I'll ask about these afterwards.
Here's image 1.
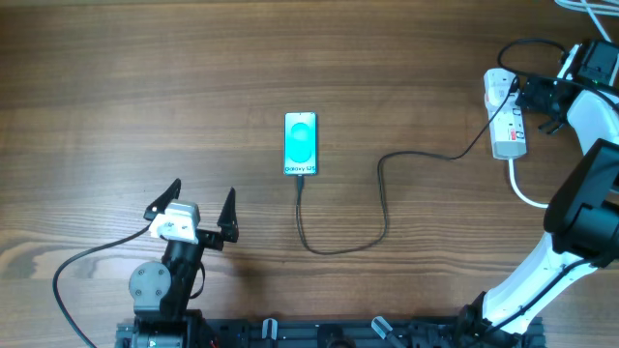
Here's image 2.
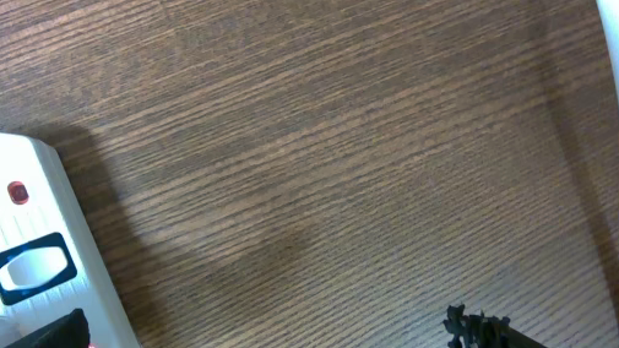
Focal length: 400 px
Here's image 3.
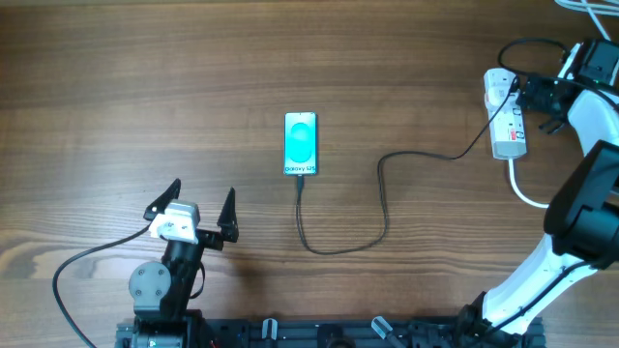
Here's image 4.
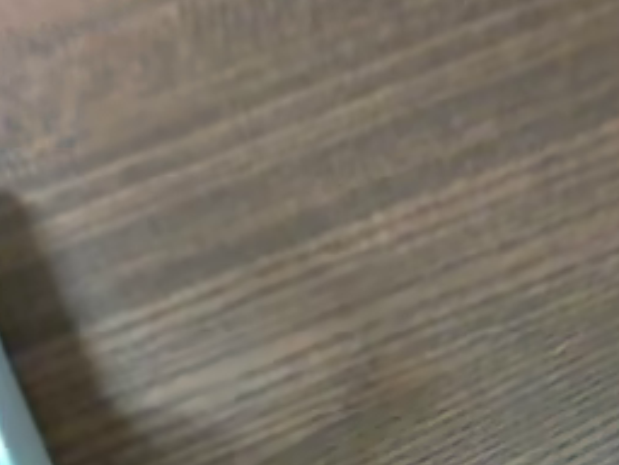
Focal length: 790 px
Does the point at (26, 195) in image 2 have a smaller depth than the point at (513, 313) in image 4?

yes

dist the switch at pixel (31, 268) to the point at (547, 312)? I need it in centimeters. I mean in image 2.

18.3 cm

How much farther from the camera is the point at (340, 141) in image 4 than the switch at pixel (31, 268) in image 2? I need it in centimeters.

4.9 cm

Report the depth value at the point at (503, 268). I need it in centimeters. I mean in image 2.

15.7 cm

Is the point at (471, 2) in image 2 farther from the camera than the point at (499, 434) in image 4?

yes

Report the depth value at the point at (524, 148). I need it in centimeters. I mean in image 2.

16.5 cm

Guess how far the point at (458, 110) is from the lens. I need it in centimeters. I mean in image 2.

16.3 cm

